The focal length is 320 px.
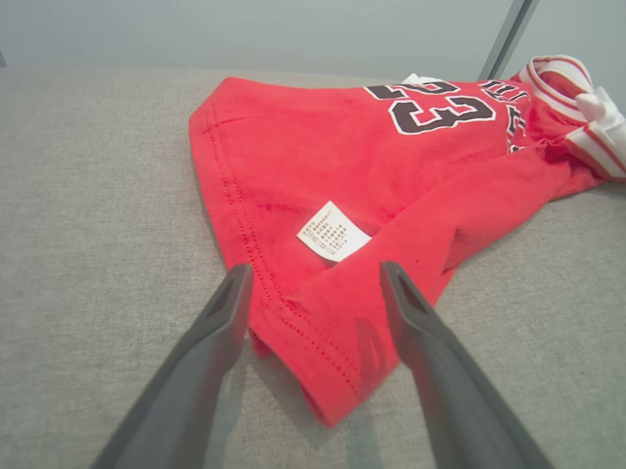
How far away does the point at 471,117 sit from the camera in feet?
0.769

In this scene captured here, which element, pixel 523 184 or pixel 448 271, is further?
pixel 523 184

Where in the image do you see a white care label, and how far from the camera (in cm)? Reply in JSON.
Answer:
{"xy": [332, 230], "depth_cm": 16.4}

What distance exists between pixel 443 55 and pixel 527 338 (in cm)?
71.1

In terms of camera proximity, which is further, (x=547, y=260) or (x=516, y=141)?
(x=516, y=141)

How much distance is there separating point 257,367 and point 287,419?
22mm

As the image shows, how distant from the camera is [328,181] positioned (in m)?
0.185

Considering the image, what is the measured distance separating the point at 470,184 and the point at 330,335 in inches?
5.08

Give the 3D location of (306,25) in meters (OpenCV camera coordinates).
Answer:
(-0.012, -0.390, 0.588)

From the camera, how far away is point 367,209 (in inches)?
7.03

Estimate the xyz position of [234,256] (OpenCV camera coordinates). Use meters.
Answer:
(-0.037, 0.011, 0.153)

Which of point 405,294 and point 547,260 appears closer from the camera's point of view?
point 405,294

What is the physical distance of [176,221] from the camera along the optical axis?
0.554 feet

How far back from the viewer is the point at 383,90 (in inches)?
10.13

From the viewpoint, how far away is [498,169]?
0.201 m

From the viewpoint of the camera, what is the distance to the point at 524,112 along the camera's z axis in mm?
268

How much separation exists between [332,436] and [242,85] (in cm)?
20.6

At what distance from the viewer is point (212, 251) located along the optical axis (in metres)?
0.160
